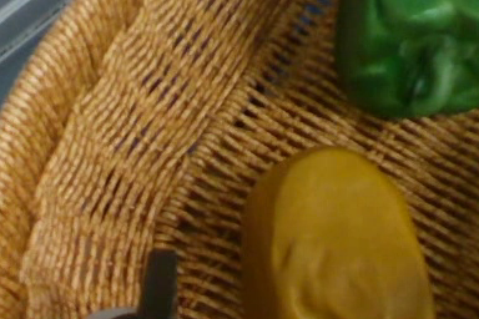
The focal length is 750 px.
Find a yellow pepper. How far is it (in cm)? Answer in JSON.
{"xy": [334, 274], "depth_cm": 21.7}
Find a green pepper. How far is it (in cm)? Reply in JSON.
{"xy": [439, 28], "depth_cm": 24.9}
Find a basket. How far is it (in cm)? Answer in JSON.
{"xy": [182, 75], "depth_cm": 28.8}
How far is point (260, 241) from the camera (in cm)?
23.1
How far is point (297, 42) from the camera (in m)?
0.309
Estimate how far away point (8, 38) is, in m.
0.397
